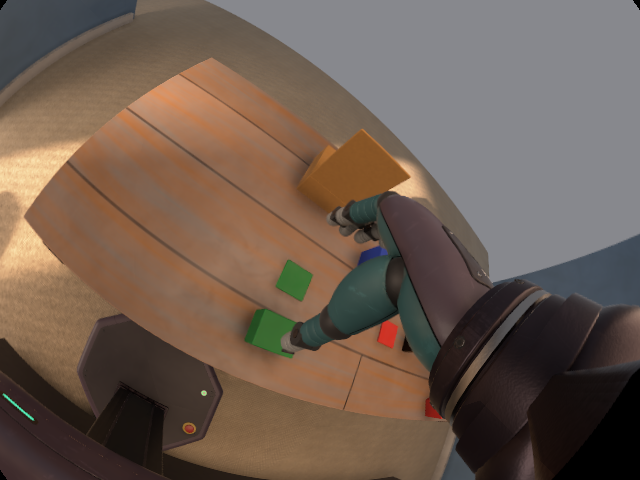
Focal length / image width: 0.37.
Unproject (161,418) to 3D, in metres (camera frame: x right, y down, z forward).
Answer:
(-0.465, 0.524, 0.445)

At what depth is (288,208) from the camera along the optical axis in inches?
15.76

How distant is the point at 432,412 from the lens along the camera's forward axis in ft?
1.403

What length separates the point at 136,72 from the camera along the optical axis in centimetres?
96.2

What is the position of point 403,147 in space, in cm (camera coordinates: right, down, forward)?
(95.5, -105.8, 246.4)

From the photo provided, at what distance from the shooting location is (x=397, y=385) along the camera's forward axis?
421 mm

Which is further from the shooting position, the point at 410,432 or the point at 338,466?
the point at 410,432

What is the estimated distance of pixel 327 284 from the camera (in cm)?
40.0

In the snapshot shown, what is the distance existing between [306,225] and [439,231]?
1.062 feet

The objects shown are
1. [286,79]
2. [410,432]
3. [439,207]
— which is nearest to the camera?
[410,432]

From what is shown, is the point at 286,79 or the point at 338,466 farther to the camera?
the point at 286,79

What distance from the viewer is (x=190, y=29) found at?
1288mm

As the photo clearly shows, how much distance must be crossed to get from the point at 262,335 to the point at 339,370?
170 mm

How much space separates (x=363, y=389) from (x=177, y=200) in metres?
0.445

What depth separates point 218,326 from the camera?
0.925 feet

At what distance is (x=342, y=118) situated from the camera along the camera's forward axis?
1954 mm

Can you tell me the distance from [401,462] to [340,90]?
11.395 feet

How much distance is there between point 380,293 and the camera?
0.095 m

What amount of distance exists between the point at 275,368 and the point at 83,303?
98.6cm

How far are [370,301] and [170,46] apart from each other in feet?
7.231

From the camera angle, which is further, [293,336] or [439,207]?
[439,207]

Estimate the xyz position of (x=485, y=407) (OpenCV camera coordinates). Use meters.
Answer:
(0.039, 0.040, 0.037)

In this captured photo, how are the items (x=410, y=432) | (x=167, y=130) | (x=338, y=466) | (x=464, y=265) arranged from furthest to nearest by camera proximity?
(x=410, y=432) → (x=338, y=466) → (x=167, y=130) → (x=464, y=265)
